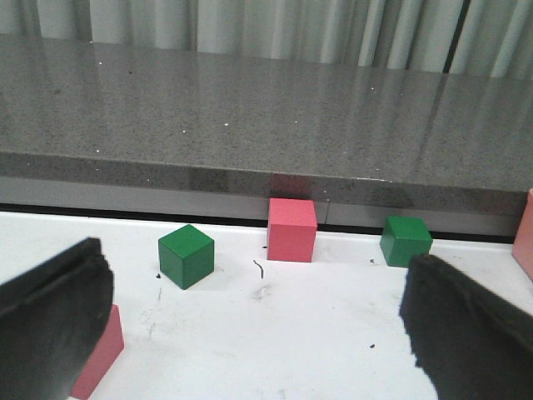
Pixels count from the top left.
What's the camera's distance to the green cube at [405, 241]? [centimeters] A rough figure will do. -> 52 centimeters
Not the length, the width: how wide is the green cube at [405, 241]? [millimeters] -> 65 millimeters
